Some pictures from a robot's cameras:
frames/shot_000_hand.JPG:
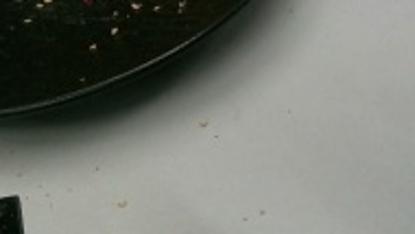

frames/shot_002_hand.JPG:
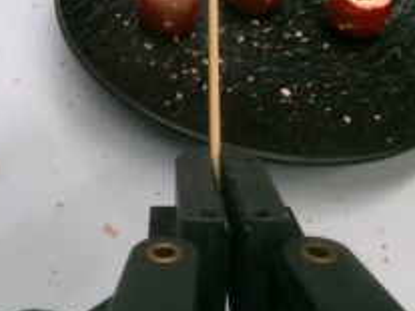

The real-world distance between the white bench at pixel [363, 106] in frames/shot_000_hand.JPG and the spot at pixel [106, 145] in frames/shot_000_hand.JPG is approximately 3.5 in.
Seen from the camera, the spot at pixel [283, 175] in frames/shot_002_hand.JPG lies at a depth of 7.4 in.
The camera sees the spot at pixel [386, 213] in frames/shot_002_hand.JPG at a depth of 7.3 in.
